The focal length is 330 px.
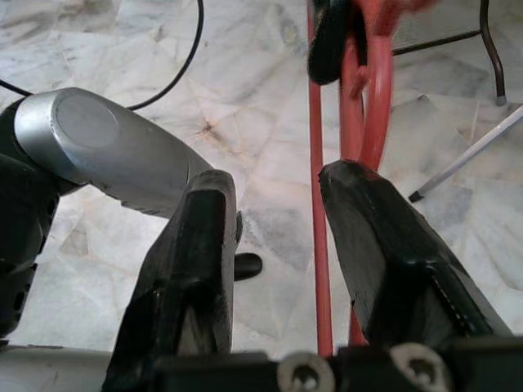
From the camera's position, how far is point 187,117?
1.164m

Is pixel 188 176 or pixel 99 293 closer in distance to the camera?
pixel 188 176

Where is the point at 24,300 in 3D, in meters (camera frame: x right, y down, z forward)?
(-0.187, 0.086, 0.257)

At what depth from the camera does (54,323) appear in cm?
86.4

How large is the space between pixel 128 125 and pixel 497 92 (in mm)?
1168

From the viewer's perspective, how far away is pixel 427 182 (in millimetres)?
952

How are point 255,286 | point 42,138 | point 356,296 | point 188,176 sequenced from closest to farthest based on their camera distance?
point 356,296 < point 42,138 < point 188,176 < point 255,286

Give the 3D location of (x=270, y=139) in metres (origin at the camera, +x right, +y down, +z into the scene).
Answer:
(0.030, -0.168, 1.077)

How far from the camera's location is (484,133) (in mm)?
1010

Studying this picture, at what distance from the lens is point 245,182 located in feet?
3.306

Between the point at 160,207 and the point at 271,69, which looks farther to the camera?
the point at 271,69

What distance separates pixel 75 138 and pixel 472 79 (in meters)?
1.259

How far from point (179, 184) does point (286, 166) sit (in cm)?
68.4

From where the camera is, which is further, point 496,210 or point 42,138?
point 496,210

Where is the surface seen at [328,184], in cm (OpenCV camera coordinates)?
(1.9, -0.2, 9.2)

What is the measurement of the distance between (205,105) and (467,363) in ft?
3.957

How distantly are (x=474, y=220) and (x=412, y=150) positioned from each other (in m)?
0.260

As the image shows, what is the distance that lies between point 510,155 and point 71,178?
1.133 m

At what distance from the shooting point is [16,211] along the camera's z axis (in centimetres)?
24.5

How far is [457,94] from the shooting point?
1089 millimetres

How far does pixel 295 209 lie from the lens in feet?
3.105

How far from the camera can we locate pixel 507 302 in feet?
2.586

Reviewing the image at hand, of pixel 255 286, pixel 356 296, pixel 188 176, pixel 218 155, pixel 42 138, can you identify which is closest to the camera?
pixel 356 296
